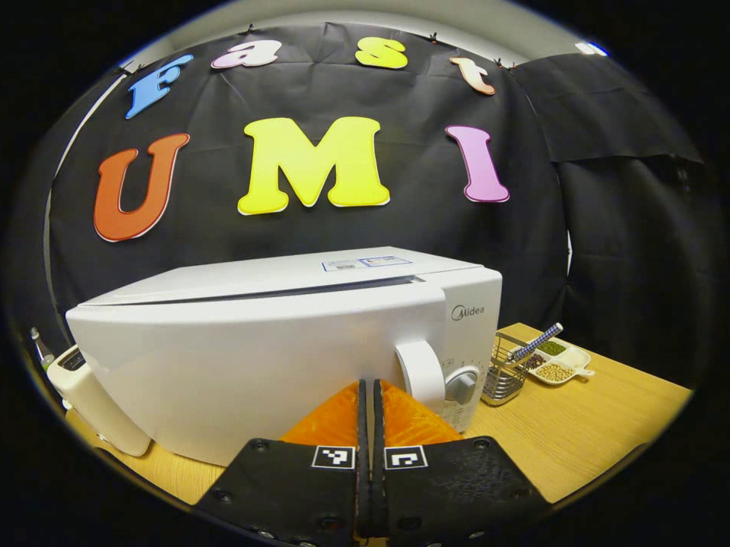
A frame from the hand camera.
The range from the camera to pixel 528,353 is 25.6 centimeters.
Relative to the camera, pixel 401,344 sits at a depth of 14.0 centimeters.
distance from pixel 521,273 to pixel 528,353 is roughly 45.5 centimeters
